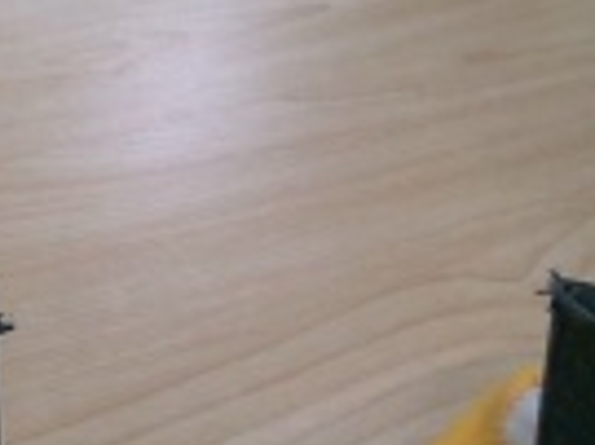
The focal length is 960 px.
hey which is further back, the surface at (310, 125) or the surface at (24, 182)
Options: the surface at (310, 125) | the surface at (24, 182)

the surface at (310, 125)

does the camera sit more than 0.9 meters from the surface at (478, 182)
Options: Yes | No

No

How far away does the surface at (156, 68) sit from the point where this was shot?
Options: 0.368 meters | 0.201 meters | 0.671 meters

0.368 meters

Find the distance between the surface at (315, 359) and the surface at (478, 182).
Options: 0.239 meters | 0.112 meters | 1.096 meters | 0.512 meters

0.112 meters

What distance separates the surface at (249, 394) from the camera?
Options: 0.469 meters | 0.829 meters | 1.467 meters | 0.265 meters

0.265 meters

